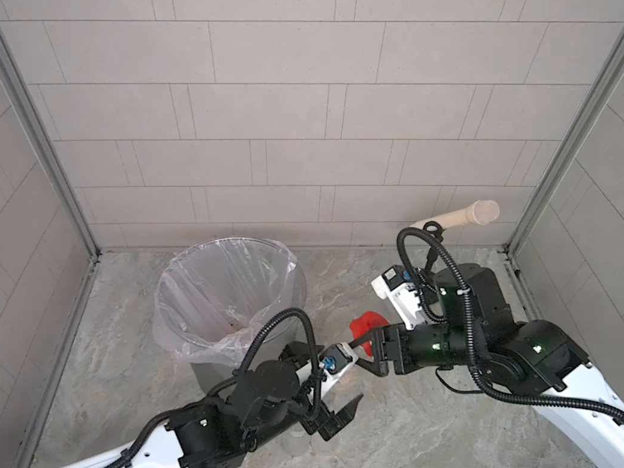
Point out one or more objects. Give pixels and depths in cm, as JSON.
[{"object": "clear plastic bin liner", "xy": [207, 294], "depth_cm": 88.9}]
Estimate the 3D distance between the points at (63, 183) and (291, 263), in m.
0.63
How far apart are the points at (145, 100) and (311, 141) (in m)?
0.37
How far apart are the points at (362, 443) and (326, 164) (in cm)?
63.9
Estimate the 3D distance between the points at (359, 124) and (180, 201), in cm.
48.5
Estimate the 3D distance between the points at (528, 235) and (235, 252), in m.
0.83
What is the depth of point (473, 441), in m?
0.89
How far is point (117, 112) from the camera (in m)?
0.96
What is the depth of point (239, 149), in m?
1.04
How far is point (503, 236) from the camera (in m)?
1.24
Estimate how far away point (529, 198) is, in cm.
113.1
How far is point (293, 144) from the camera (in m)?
1.02
